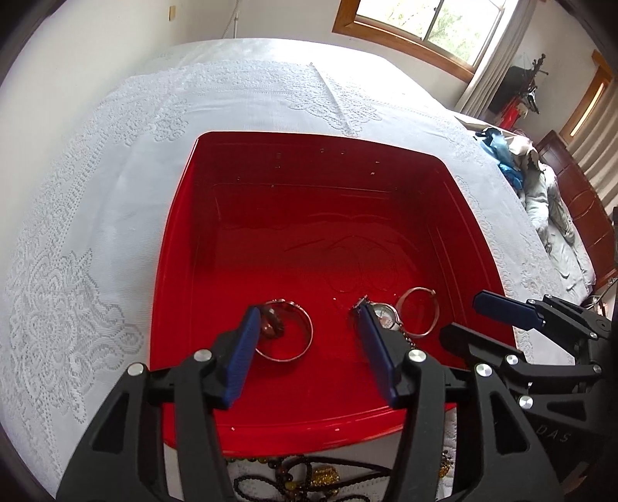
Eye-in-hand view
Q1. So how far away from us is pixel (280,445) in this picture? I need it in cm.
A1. The camera is 9.1 cm from pixel (280,445).

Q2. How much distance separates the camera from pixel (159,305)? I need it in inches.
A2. Its depth is about 4.3 in.

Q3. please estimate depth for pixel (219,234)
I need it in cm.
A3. That's 20.4 cm.

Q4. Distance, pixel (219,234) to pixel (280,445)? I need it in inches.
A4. Looks like 6.8 in.

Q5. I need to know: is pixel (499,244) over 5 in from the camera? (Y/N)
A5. Y.

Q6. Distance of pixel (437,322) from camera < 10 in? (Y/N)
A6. Y.

